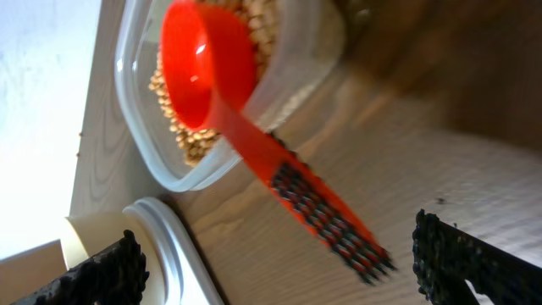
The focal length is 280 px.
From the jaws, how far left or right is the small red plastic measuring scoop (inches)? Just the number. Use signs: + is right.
-0.9
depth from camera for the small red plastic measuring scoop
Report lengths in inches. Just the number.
4.8
